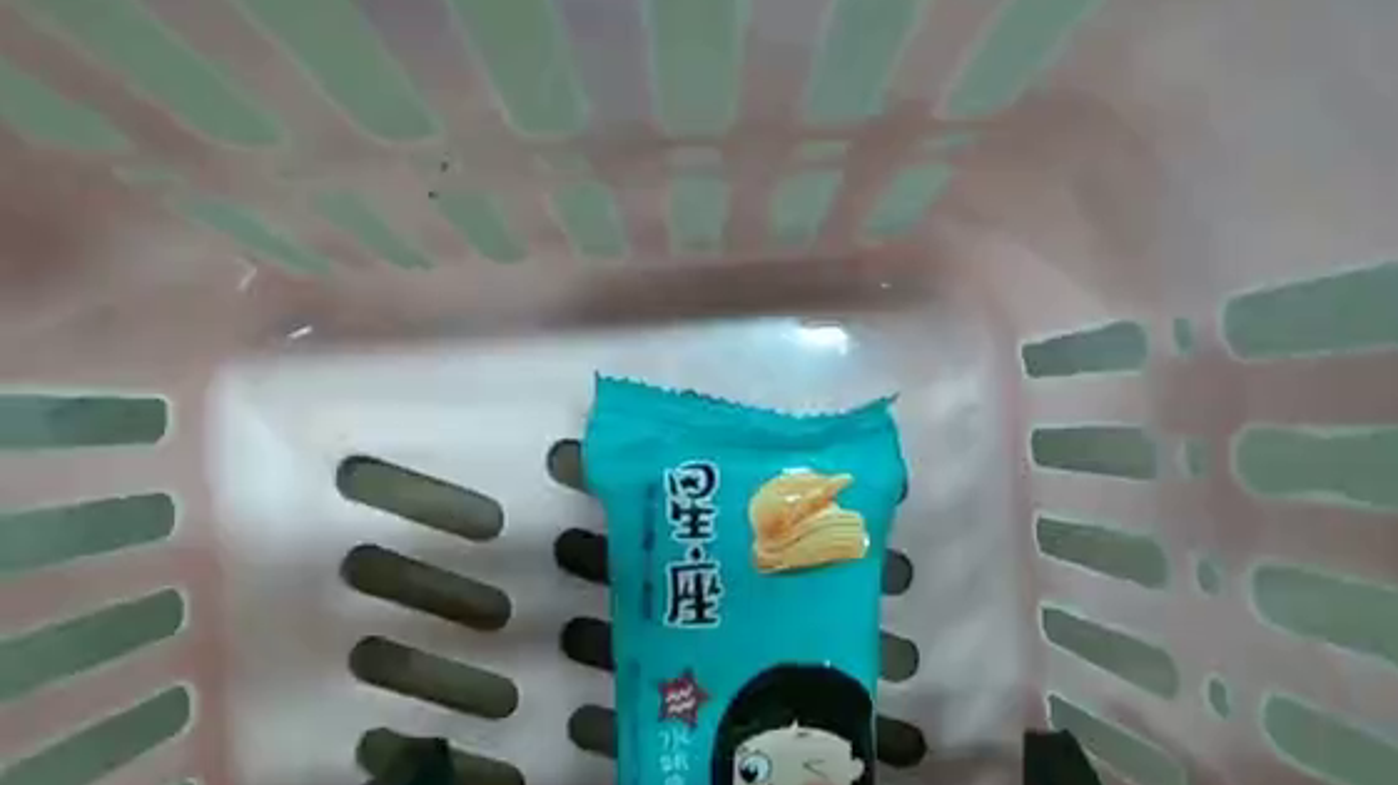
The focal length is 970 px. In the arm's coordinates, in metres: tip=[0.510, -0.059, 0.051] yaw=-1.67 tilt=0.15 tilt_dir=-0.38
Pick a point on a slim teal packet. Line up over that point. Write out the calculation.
Slim teal packet: pixel (743, 701)
Going straight down, the gripper lands at: (748, 729)
Gap right in the image ≈ 0.000 m
Gap up in the image ≈ 0.005 m
Image right, in the arm's axes = (cos(yaw), sin(yaw)) = (cos(-1.67), sin(-1.67)) = (-0.099, -0.995)
Image up, in the arm's axes = (-sin(yaw), cos(yaw)) = (0.995, -0.099)
Move = gap right * image right + gap up * image up = 0.000 * (-0.099, -0.995) + 0.005 * (0.995, -0.099) = (0.005, 0.000) m
New position = tip + move = (0.510, -0.059) + (0.005, 0.000) = (0.515, -0.059) m
Distance to move = sqrt(0.005^2 + 0.000^2) = 0.005 m
Lined up before moving (within 0.02 m)? 0.005 < 0.02, so yes
